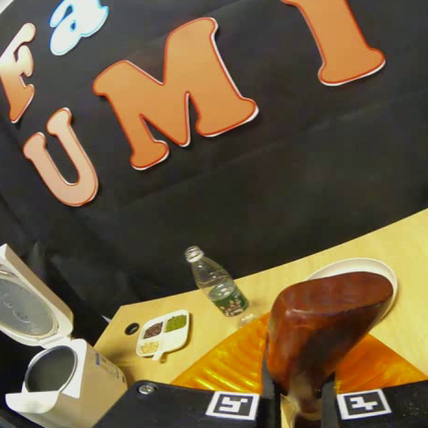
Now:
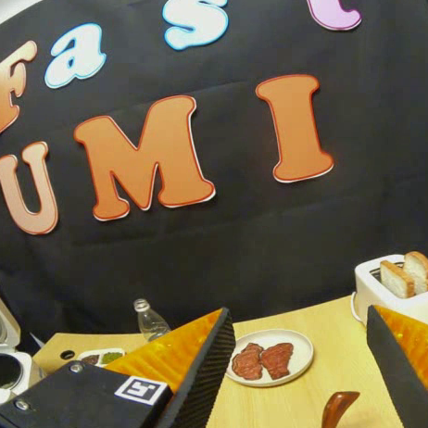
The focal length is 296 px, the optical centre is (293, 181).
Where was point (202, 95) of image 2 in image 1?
[221, 14]
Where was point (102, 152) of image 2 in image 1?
[126, 97]
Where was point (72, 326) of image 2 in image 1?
[139, 295]
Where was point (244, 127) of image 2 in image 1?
[274, 38]
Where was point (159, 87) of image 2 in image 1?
[172, 18]
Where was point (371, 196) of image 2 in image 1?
out of view
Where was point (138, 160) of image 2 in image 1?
[166, 95]
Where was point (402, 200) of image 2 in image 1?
out of view
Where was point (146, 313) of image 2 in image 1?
[201, 263]
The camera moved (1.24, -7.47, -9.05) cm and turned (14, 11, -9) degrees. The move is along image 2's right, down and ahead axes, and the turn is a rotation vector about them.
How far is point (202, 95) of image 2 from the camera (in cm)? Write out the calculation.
In image 1: (221, 14)
Lens distortion: too large to triangulate
Estimated depth ≈ 76.4 cm
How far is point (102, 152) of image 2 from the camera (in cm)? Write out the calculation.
In image 1: (126, 97)
Lens distortion: too large to triangulate
Estimated depth ≈ 71.7 cm
